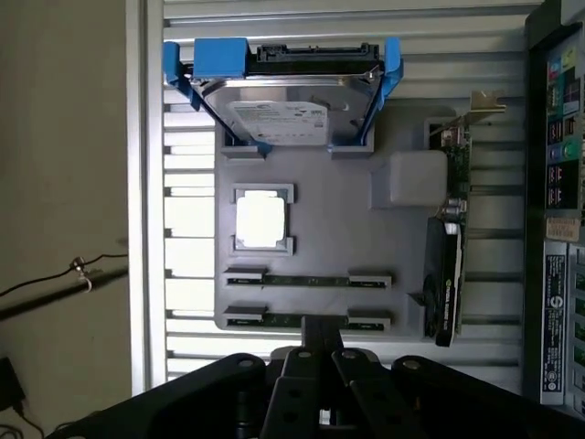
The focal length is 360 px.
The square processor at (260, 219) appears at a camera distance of 0.318 m.
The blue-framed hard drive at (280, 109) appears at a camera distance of 0.219 m.
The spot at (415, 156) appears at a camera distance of 0.184 m.
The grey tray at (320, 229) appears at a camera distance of 0.328 m.
